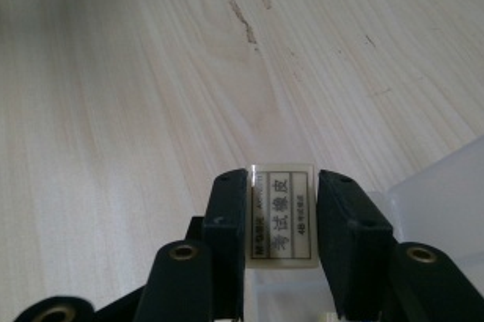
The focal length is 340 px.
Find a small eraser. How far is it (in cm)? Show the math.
Position in the image: (282, 228)
Edges: (282, 164), (282, 267)
Size in pixels = 267 - 164 = 103 px
Actual size ≈ 2.9 cm
Depth = focal length × actual size / size in pixels = 340 × 2.9 / 103 = 9.6 cm
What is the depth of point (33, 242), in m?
0.178
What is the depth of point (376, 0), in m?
0.267
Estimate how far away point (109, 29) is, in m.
0.244
